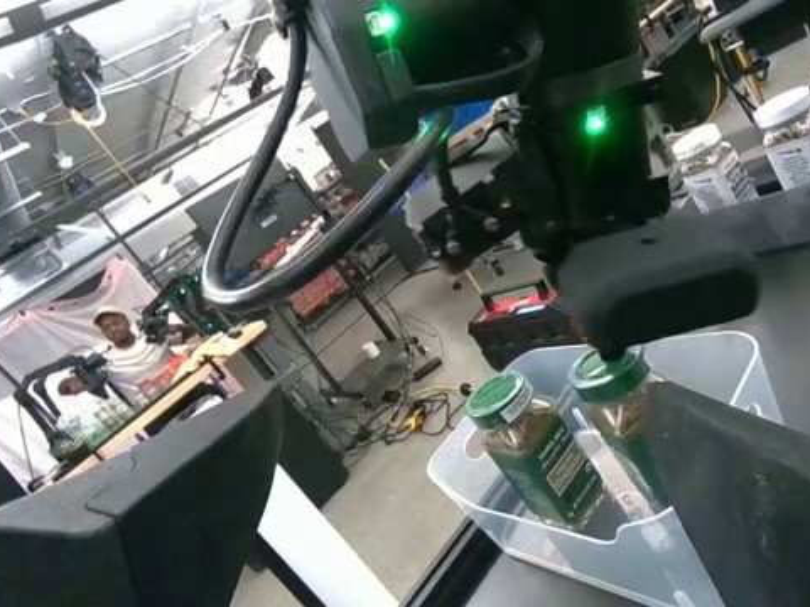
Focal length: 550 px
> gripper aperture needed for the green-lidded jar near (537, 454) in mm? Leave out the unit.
51
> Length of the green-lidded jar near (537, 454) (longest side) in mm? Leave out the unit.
112
